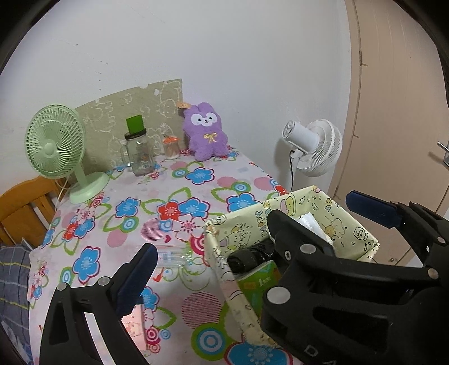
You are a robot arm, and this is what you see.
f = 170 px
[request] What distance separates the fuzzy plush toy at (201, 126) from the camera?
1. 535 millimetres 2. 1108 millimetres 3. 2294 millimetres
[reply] 1
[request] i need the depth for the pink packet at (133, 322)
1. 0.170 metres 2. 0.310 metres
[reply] 1
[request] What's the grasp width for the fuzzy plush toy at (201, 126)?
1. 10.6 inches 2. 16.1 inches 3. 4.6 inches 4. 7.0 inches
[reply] 3
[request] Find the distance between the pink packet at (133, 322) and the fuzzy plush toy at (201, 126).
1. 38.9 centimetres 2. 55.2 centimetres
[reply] 2
